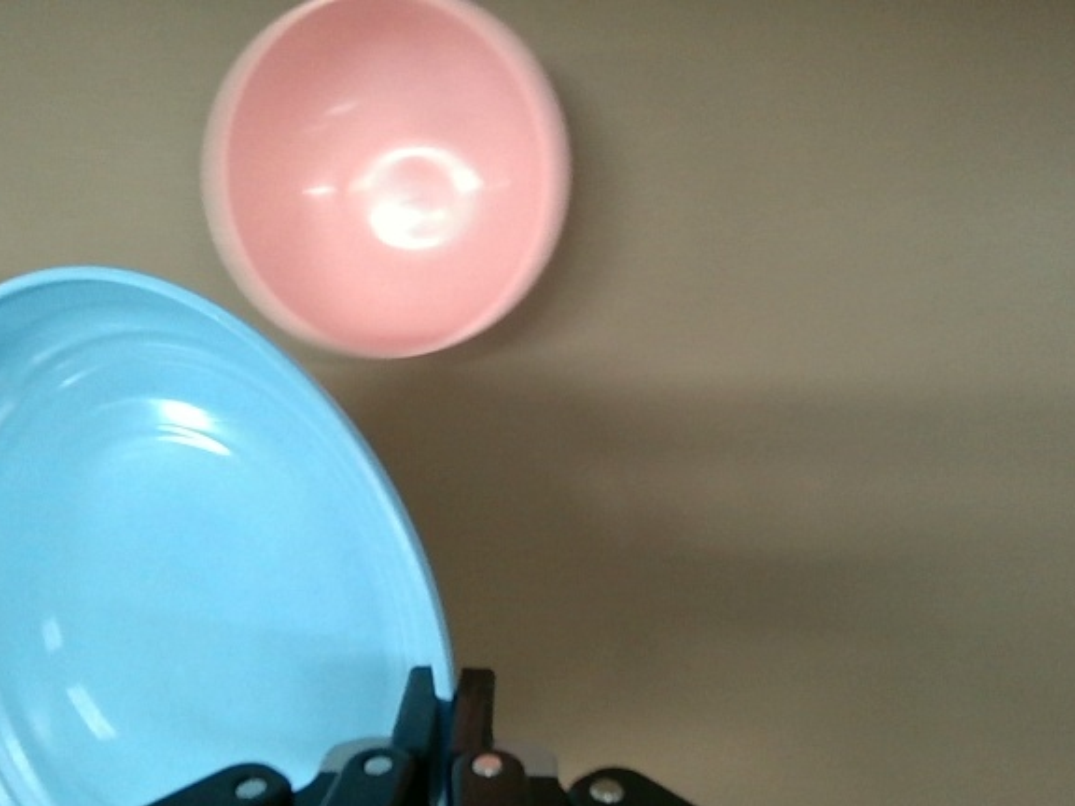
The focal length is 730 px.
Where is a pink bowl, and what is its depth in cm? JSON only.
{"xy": [389, 148], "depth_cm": 31.1}
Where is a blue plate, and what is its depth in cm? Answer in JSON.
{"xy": [168, 583], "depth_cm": 18.0}
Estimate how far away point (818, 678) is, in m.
0.35
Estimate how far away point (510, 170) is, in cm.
29.7
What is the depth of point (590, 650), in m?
0.36
